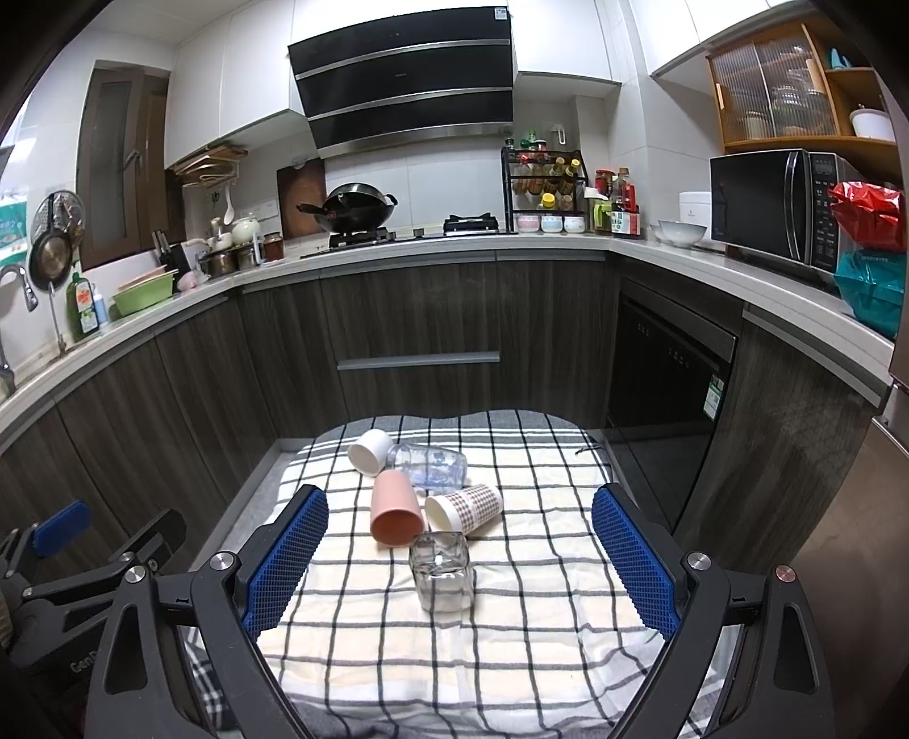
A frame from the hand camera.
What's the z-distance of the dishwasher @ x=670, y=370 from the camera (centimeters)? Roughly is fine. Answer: Approximately 74 cm.
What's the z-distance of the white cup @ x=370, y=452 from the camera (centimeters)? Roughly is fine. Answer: Approximately 56 cm.
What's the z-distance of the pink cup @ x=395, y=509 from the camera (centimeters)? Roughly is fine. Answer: Approximately 42 cm.
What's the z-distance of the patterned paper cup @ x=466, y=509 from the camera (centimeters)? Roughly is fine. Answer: Approximately 44 cm.
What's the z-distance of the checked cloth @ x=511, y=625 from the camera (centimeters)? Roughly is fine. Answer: Approximately 33 cm.
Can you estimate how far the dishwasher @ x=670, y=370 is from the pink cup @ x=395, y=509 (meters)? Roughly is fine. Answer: Approximately 0.70 m.
